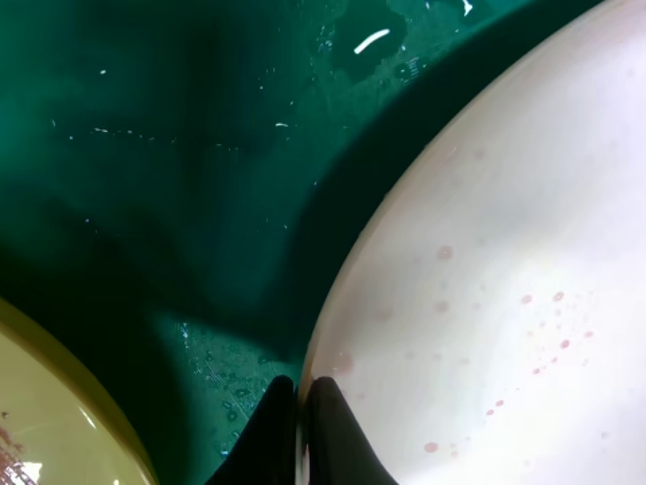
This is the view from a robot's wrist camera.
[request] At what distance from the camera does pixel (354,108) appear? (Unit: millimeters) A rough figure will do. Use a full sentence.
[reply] Measured from the camera, pixel (354,108) is 86 millimeters away.
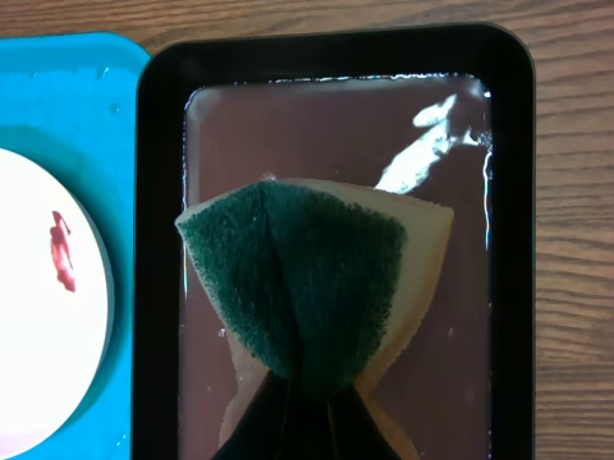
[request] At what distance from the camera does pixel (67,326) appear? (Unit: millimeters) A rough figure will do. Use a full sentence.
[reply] Measured from the camera, pixel (67,326) is 247 millimeters away.
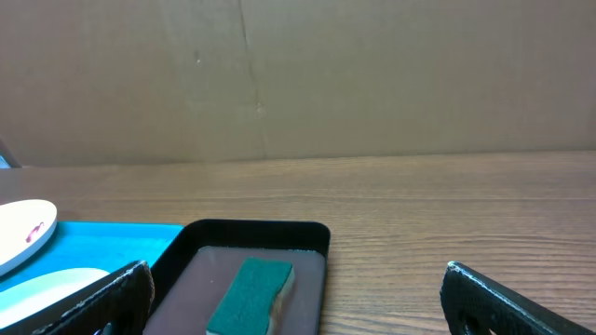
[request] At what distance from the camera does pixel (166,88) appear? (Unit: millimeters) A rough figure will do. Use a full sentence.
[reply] Measured from the camera, pixel (166,88) is 617 millimeters away.
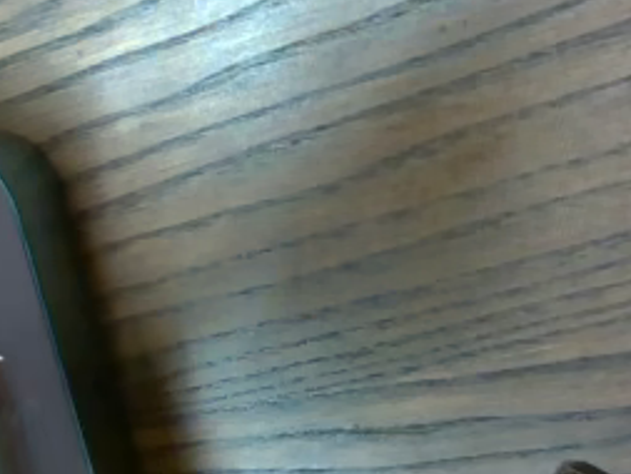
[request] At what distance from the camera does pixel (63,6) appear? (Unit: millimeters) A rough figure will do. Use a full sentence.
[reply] Measured from the camera, pixel (63,6) is 171 millimeters away.
